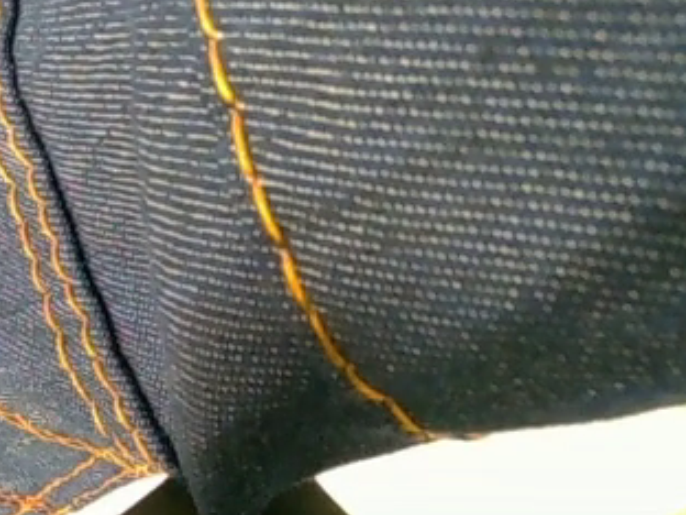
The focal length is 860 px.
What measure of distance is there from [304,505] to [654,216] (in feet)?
0.16

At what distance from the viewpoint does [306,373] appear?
3.60 inches

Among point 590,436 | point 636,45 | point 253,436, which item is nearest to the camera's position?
point 636,45

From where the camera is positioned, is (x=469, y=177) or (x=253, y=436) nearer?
(x=469, y=177)

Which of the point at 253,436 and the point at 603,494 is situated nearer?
the point at 253,436

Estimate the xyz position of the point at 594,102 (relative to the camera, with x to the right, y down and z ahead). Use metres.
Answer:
(0.020, -0.012, 0.071)

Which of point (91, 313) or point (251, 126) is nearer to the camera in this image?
point (251, 126)

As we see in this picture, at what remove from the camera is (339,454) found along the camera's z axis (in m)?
0.10

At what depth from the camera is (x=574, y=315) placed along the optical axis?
77 millimetres

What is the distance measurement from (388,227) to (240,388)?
2.7 centimetres

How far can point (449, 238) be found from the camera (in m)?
0.08

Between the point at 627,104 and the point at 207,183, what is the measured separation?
4.1 cm

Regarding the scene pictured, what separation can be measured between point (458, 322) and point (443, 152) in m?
0.02

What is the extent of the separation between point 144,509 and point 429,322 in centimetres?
3.9

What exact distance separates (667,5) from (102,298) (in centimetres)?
7.8

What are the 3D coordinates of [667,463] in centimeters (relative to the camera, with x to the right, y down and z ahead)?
(9.3, 5.9, 24.8)

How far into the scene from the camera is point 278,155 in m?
0.08

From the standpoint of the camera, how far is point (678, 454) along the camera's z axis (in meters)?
0.24

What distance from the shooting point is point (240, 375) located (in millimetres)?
94

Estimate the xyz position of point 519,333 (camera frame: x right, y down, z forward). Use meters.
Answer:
(0.016, 0.007, 0.080)

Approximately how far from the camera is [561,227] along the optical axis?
0.243ft

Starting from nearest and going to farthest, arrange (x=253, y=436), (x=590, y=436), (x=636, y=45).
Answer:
1. (x=636, y=45)
2. (x=253, y=436)
3. (x=590, y=436)

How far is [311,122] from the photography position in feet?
0.27
